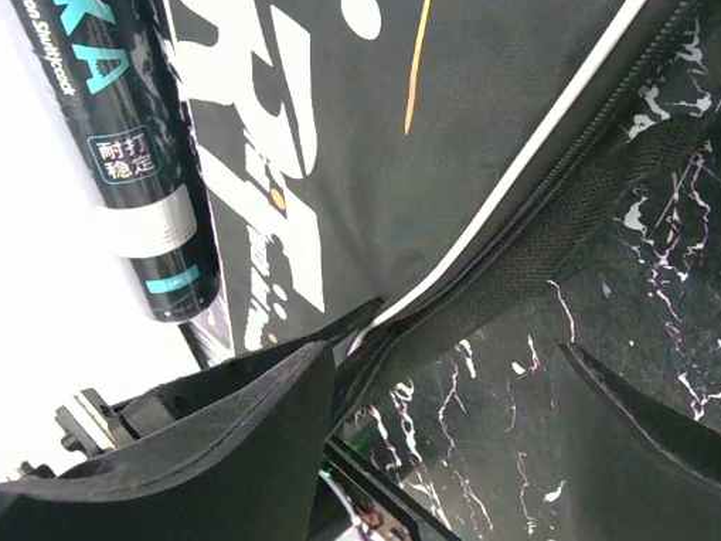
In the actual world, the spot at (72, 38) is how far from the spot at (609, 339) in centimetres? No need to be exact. 29 cm
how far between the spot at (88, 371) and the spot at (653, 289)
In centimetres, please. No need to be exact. 67 cm
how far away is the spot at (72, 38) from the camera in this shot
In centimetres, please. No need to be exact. 32 cm
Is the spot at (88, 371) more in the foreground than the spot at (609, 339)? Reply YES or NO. NO
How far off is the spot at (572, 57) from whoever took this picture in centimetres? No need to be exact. 13 cm
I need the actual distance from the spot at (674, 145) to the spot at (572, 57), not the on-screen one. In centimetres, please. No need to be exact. 3 cm
